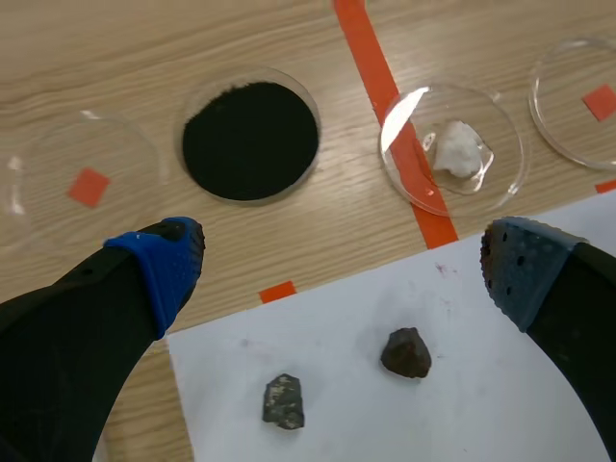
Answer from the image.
**For this image, determine the depth of the lump dish located at (452, 149). [cm]**
About 22.3cm.

**How far should the jaws open to grab the grey stone located at (282, 400) (cm)?**
roughly 2.0cm

**The powder dish located at (249, 140) and the brown stone located at (406, 352): distance (cm)?**
I'd say 15.3cm.

**How wide is the brown stone located at (406, 352) where the fingers would close on it (cm)?**
It's about 2.5cm across.

